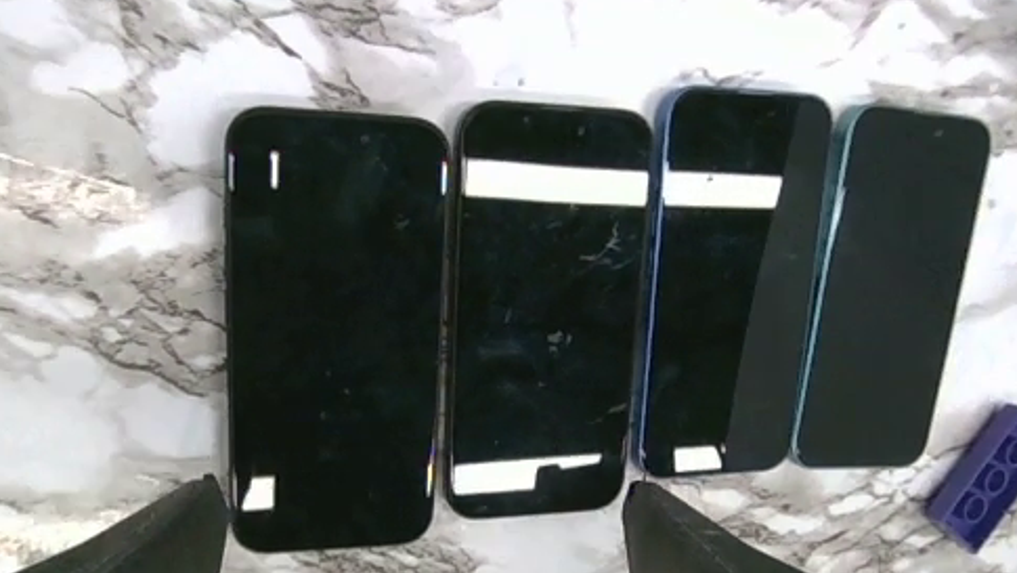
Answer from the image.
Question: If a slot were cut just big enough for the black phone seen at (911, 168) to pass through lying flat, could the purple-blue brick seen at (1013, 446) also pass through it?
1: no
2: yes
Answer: 2

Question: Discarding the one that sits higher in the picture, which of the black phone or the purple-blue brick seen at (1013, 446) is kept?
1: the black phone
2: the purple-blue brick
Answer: 2

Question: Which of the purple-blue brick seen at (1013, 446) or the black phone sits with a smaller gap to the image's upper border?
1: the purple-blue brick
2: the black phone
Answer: 2

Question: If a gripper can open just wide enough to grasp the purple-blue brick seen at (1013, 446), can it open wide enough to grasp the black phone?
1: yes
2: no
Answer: 2

